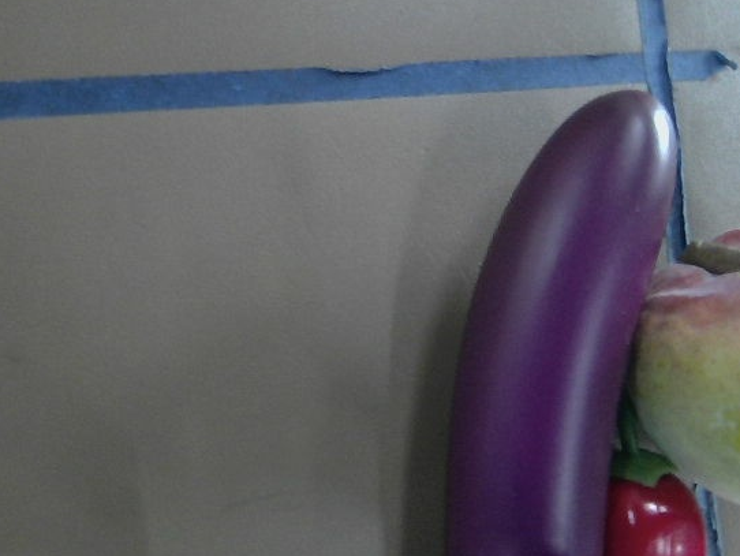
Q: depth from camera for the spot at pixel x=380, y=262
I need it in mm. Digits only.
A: 185
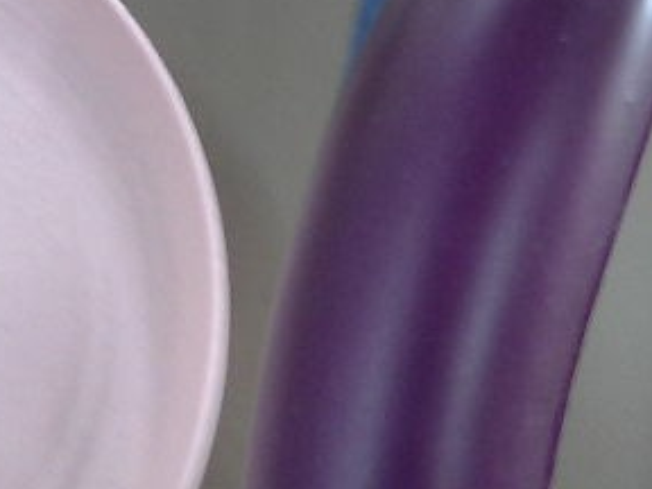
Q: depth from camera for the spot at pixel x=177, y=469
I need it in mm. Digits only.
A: 244
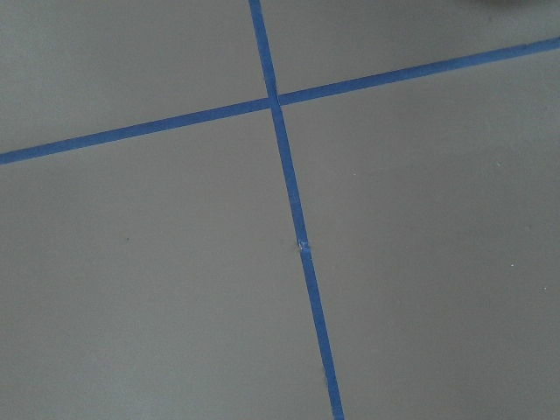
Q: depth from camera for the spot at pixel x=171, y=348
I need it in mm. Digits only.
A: 386
